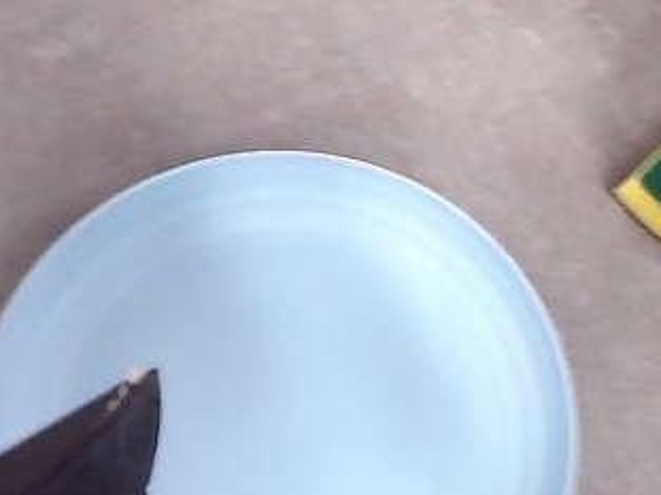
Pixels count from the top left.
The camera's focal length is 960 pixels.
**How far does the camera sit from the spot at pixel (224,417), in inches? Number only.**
13.8

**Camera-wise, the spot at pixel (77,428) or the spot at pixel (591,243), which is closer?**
spot at pixel (77,428)

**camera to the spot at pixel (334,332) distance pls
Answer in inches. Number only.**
14.4

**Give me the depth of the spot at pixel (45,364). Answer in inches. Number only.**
13.8

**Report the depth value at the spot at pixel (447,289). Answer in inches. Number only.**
14.6

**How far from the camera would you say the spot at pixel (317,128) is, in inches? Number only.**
16.4

